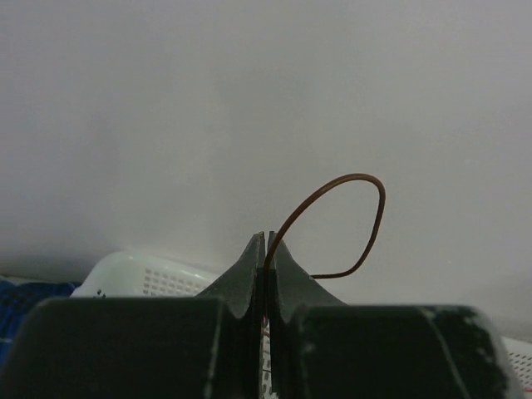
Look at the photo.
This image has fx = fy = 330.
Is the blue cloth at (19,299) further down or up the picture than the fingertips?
Down.

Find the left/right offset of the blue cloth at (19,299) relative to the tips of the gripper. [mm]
Left by 259 mm.

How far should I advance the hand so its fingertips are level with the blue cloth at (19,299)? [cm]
Around 5 cm.

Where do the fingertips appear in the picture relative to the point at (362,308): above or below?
Above.

